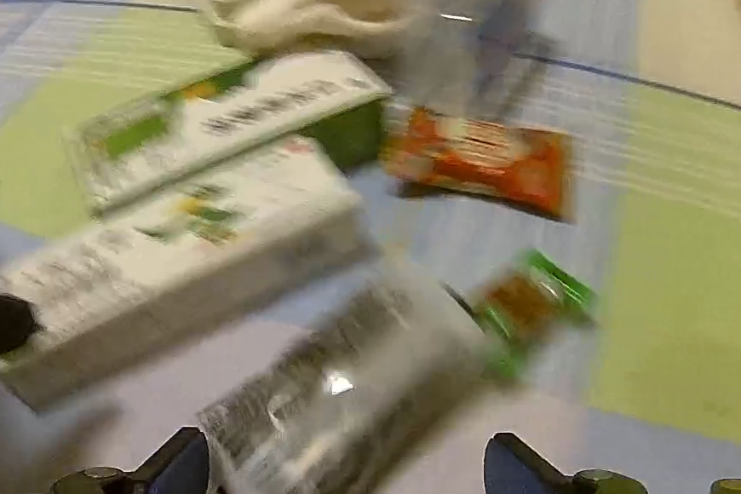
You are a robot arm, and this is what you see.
length (the packet seen at (x=521, y=165)) (mm): 65
the packet seen at (x=521, y=165) camera range (mm): 219
